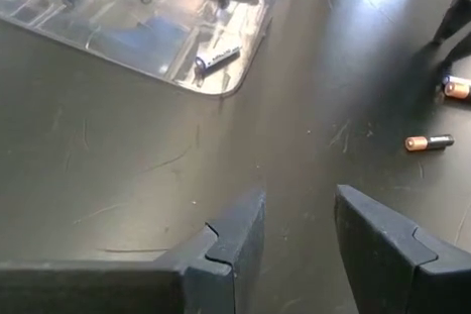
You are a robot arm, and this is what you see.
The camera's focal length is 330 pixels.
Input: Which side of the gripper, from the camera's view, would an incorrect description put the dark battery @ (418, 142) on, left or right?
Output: Left.
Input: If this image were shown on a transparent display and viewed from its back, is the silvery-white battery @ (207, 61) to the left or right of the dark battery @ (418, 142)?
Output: Right.
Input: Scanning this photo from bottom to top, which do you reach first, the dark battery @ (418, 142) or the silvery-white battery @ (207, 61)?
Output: The dark battery.
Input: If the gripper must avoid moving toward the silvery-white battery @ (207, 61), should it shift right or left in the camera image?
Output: Right.
